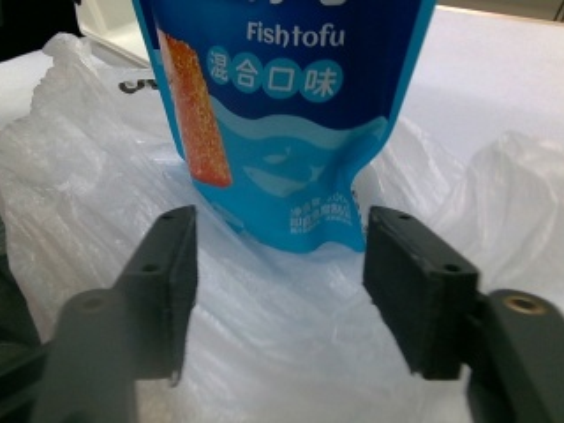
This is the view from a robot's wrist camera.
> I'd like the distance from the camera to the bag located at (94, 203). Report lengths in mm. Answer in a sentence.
From the viewpoint of this photo, the bag located at (94, 203) is 235mm away.
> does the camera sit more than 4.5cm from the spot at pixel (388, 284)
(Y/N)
Y.
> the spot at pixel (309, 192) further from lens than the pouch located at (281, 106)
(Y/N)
Y.
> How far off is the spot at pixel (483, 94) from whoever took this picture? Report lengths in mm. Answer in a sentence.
Relative to the camera, the spot at pixel (483, 94) sits at a depth of 329mm.
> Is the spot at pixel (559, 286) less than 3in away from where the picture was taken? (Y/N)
N.
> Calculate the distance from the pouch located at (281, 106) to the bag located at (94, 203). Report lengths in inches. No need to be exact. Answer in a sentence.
The actual distance between the pouch located at (281, 106) and the bag located at (94, 203) is close to 6in.
